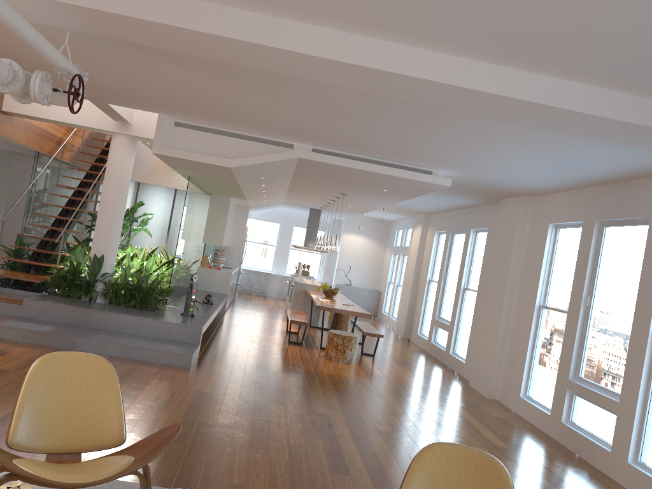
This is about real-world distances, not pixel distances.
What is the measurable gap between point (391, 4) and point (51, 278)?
6064 millimetres

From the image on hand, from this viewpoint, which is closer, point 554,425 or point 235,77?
point 235,77

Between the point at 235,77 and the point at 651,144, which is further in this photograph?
the point at 235,77

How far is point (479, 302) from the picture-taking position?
8.61 meters

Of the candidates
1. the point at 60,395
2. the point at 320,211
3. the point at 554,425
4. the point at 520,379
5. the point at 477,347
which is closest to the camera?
the point at 60,395

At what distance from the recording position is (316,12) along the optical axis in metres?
3.10

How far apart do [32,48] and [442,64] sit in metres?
2.38

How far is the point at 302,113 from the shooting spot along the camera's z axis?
5052mm

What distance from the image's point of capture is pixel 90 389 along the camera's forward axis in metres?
3.02

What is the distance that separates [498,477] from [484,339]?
5559 mm

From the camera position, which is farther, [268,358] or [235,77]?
[268,358]

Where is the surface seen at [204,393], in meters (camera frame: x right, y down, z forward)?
(-1.15, 1.41, 5.35)

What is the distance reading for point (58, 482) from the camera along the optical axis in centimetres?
237

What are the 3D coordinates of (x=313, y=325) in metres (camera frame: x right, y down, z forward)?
(-0.25, 1.66, 11.51)

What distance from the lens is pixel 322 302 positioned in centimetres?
918

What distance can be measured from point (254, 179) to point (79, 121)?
2.34 metres

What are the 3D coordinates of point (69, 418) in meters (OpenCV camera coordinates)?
(-1.33, 0.90, 2.91)

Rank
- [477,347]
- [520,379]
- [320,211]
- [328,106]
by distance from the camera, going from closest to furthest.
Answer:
1. [328,106]
2. [520,379]
3. [477,347]
4. [320,211]

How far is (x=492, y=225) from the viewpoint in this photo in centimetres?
862

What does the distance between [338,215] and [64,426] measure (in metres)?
12.0

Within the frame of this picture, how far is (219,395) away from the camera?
211 inches

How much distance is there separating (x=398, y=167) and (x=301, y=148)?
1.18 m

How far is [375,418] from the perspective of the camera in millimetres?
5513
